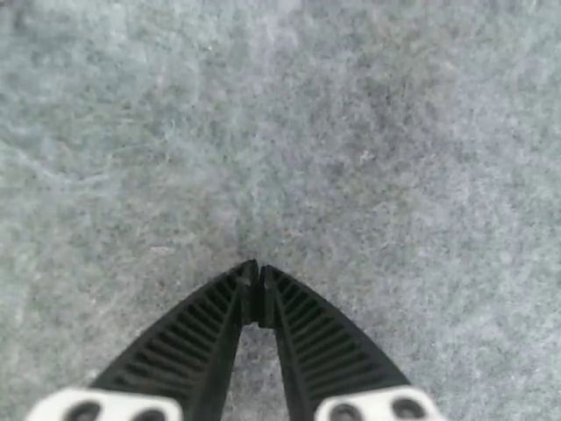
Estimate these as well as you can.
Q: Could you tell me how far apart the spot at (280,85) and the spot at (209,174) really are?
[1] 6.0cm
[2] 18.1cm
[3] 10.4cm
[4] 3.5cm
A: [4] 3.5cm
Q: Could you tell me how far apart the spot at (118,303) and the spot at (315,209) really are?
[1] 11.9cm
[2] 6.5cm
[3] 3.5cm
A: [2] 6.5cm
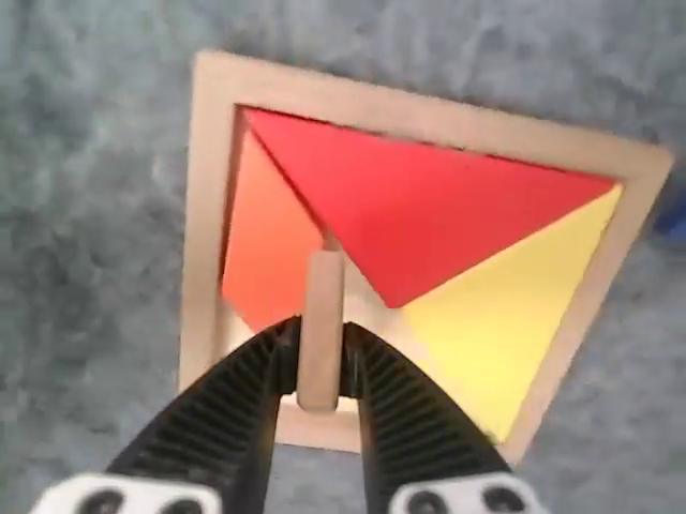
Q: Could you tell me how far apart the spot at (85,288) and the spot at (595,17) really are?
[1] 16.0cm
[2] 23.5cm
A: [1] 16.0cm
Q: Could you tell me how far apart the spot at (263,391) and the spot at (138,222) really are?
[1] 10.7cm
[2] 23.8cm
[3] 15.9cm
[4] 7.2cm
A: [4] 7.2cm
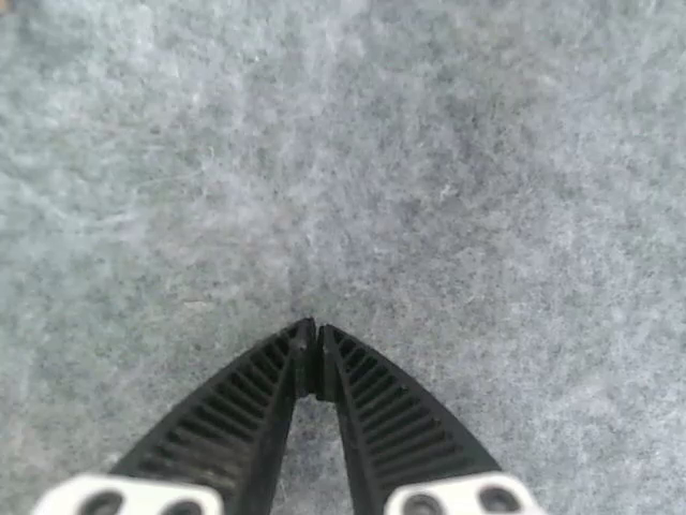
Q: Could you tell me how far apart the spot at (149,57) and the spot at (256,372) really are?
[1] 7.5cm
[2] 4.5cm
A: [1] 7.5cm
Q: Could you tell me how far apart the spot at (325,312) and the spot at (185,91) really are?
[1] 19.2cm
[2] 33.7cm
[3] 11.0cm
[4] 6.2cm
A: [4] 6.2cm
